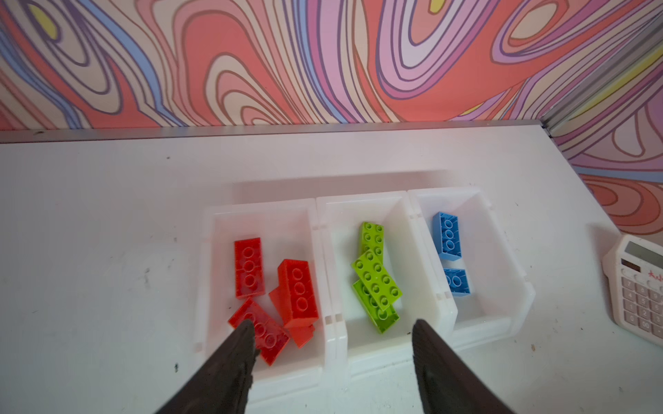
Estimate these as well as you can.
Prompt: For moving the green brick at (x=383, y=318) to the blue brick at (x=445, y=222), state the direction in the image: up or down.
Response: up

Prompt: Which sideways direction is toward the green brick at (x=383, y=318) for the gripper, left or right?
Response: right

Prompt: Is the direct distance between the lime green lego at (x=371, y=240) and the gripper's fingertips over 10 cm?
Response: Yes.

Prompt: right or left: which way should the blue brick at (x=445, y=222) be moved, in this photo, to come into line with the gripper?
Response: left

